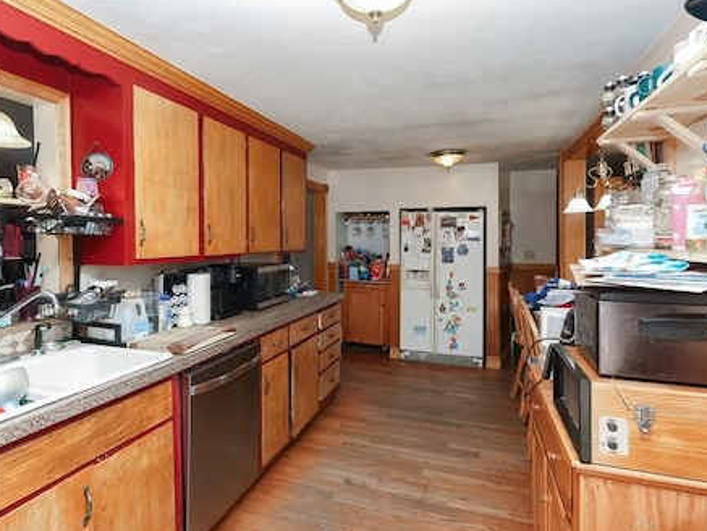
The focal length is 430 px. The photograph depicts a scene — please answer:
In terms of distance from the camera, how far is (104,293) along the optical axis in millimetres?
1826

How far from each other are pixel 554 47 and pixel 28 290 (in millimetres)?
2562

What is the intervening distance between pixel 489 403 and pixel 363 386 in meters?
1.13

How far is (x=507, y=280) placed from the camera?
5623mm

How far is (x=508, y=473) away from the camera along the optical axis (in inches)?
107

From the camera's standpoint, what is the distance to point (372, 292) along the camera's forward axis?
5428 mm

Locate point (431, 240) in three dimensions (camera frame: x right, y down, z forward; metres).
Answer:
(0.85, -0.29, 5.03)

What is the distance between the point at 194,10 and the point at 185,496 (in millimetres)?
1941

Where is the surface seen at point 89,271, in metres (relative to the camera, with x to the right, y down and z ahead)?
(-1.34, 0.03, 2.08)

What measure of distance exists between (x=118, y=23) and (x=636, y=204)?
204 cm

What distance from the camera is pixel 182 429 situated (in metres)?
1.79

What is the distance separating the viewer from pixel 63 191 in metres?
1.75

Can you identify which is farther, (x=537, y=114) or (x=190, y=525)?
(x=537, y=114)

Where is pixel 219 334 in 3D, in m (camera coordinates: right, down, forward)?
(-0.69, 0.35, 2.17)

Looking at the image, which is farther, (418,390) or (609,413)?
(418,390)

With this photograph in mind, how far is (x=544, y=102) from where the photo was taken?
9.19ft

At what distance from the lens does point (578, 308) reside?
148cm

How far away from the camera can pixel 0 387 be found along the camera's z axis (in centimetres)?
134

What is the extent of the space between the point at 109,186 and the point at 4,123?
544mm

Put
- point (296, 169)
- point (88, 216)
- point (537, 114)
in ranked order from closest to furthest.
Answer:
1. point (88, 216)
2. point (537, 114)
3. point (296, 169)

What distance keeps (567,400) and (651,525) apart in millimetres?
362

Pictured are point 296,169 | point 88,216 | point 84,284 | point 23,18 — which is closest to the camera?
point 23,18
